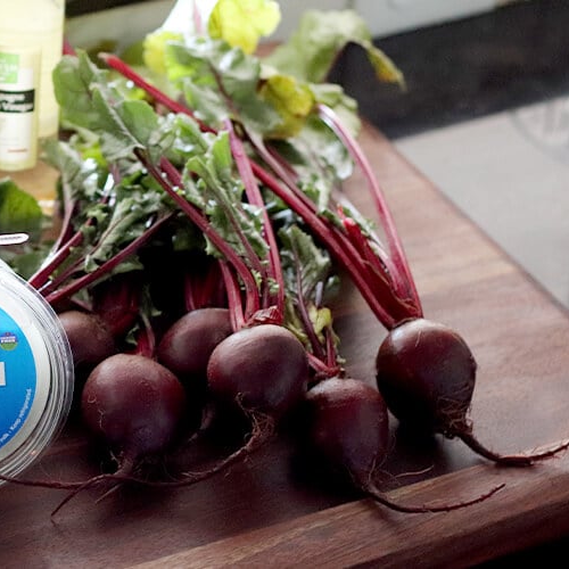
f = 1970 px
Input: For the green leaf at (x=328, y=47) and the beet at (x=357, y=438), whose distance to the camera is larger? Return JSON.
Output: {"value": "green leaf"}
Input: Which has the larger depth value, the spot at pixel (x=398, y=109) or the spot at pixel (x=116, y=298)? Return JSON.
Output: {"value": "spot at pixel (x=398, y=109)"}
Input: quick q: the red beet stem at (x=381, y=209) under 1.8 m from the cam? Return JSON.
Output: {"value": true}
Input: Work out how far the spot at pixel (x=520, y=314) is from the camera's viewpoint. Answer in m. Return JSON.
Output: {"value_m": 0.990}
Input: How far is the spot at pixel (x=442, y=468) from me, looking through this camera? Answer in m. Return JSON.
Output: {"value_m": 0.899}
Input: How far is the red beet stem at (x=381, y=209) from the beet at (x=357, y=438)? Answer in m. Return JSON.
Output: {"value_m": 0.169}
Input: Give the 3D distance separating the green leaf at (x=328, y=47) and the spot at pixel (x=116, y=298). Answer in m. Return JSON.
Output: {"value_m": 0.255}
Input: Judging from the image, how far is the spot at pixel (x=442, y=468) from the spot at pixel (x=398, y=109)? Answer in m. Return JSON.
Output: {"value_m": 0.360}
